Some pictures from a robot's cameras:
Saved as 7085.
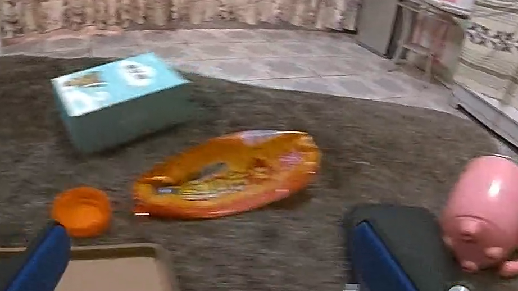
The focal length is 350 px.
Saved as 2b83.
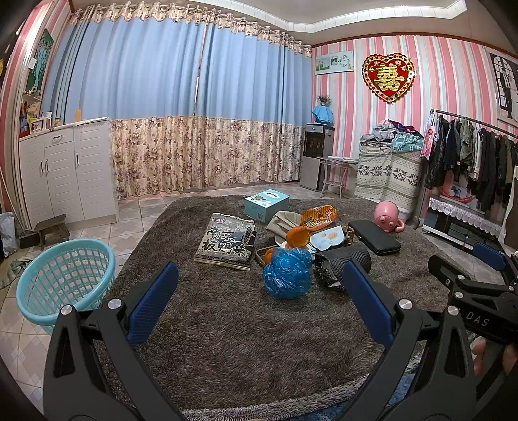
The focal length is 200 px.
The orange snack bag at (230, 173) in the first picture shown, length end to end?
roughly 14.7 centimeters
